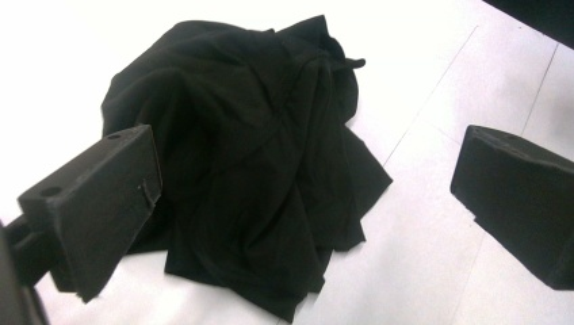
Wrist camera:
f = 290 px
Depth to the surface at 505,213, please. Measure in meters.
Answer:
about 0.073 meters
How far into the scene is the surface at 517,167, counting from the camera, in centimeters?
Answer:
about 6.9 centimeters
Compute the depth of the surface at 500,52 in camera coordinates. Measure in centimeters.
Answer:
about 33.4 centimeters
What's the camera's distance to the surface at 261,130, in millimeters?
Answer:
about 136 millimeters
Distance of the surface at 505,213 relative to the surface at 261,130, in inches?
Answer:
about 3.8 inches
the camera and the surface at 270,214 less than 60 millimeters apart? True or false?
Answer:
false
